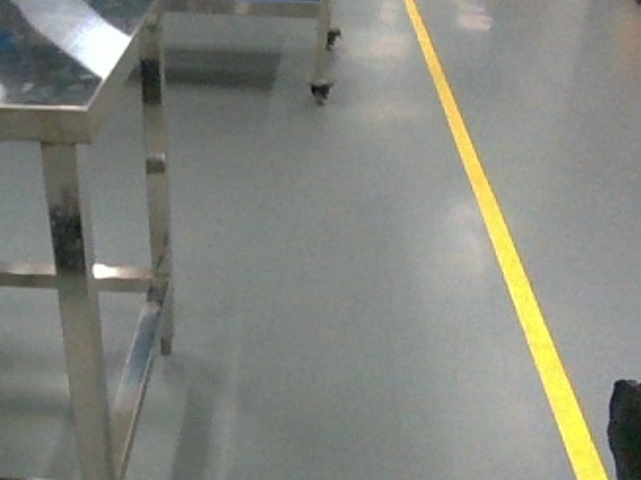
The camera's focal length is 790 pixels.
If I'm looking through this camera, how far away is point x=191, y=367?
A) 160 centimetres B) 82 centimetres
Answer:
A
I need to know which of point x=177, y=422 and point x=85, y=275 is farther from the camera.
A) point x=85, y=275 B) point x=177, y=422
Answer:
B
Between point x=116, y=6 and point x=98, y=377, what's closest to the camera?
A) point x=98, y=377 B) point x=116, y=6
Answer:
A
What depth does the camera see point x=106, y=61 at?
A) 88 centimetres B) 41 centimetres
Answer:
A
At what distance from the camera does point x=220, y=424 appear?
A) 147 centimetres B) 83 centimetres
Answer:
A
